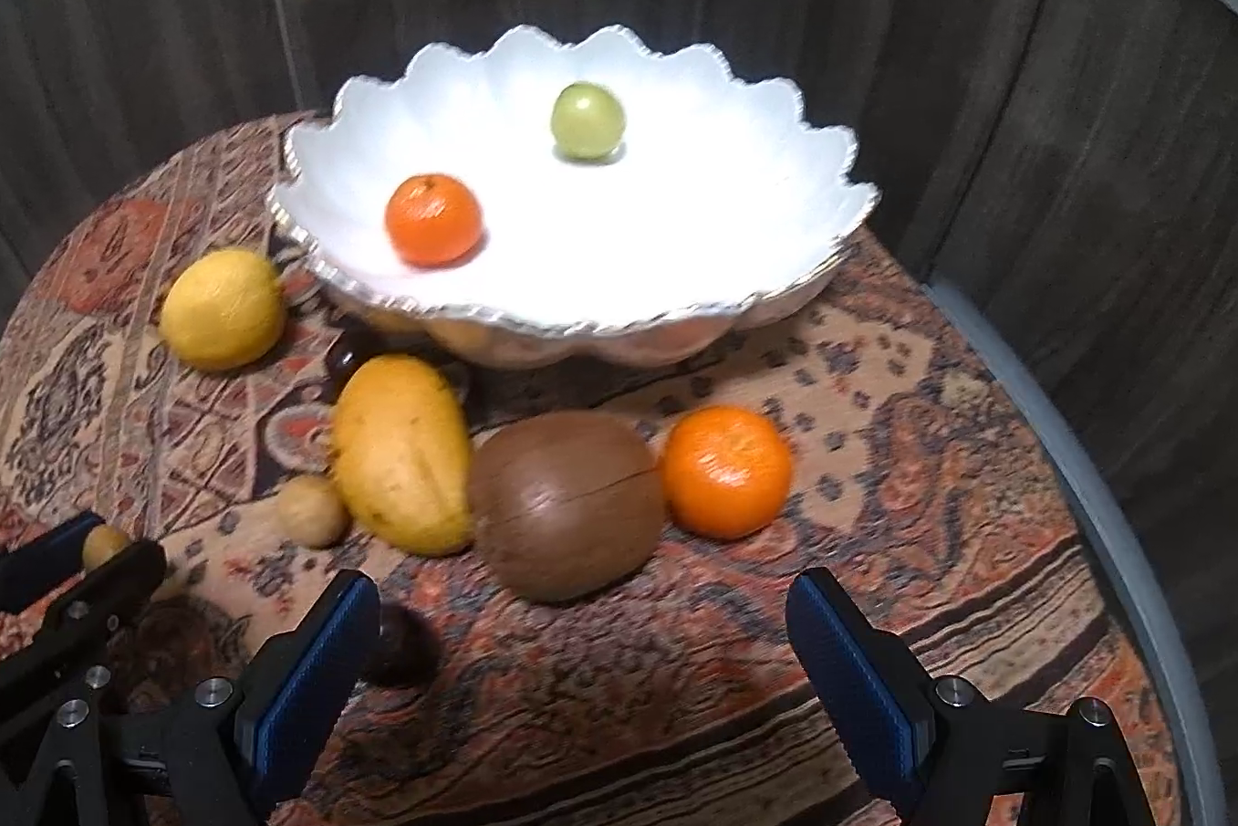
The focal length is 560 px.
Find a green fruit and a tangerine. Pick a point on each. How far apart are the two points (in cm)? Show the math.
Green fruit: at (586, 123), depth ≈ 29.4 cm
Tangerine: at (728, 462), depth ≈ 17.3 cm
Offset in the image plane ≈ 18.8 cm
Depth offset = 29.4 - 17.3 = 12.1 cm
Distance = √(offset in the image plane² + depth offset²) = √(18.8² + 12.1²) = 22.4 cm
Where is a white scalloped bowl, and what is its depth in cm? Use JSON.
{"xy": [723, 214], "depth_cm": 29.5}
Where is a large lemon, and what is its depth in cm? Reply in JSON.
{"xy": [221, 318], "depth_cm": 19.9}
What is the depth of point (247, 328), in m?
0.208
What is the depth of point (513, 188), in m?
0.304
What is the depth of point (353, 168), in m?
0.266
